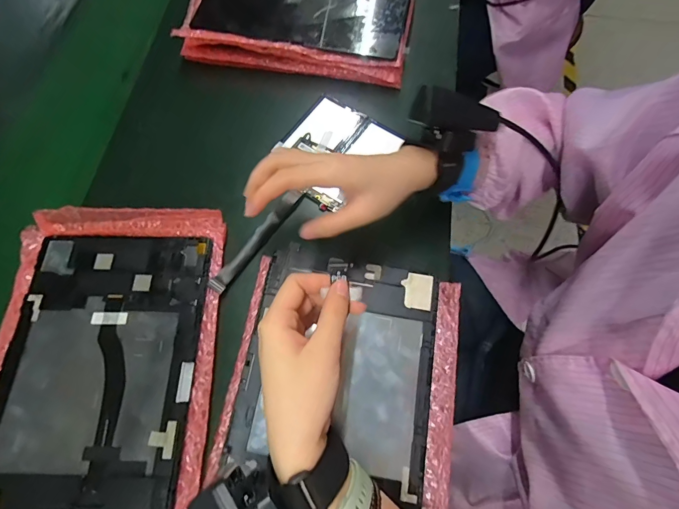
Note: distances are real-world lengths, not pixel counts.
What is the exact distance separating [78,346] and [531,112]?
1.516ft

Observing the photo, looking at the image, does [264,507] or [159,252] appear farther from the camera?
[159,252]

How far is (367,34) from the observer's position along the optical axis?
0.437 m

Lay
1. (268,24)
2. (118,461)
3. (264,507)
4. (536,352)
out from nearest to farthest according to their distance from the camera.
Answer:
(264,507), (118,461), (536,352), (268,24)

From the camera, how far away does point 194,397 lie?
0.309 meters

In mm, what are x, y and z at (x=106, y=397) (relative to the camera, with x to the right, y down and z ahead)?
(-197, 121, 311)

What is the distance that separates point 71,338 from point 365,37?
440 mm

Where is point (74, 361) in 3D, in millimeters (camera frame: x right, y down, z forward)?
(-230, 93, 319)

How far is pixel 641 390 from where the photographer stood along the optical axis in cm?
21.0

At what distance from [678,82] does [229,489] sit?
1.277 ft

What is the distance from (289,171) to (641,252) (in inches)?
9.80

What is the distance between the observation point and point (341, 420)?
1.002 feet

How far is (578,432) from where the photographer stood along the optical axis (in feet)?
0.844

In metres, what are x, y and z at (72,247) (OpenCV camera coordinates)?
(-0.259, -0.007, 0.357)

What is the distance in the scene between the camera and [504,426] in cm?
41.1

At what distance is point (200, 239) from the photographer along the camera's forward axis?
360 millimetres

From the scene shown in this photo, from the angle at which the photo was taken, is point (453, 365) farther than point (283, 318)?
Yes

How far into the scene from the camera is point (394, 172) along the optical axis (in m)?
0.302

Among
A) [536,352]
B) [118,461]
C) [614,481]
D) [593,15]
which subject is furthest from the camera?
[593,15]

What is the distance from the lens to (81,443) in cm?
29.6

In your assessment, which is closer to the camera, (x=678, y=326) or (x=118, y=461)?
(x=678, y=326)

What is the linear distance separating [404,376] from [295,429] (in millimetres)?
129

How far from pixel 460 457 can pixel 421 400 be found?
0.185 meters
